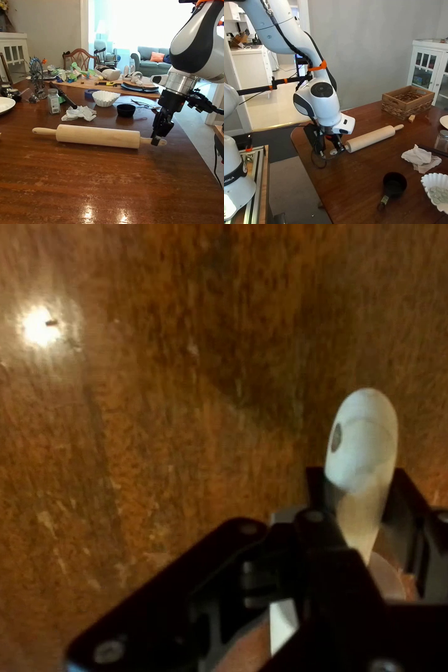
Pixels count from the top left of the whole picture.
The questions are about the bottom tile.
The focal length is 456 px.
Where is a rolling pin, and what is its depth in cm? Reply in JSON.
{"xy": [364, 448], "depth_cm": 14.6}
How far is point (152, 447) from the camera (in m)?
0.171
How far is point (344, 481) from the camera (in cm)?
14.8
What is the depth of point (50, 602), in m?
0.205
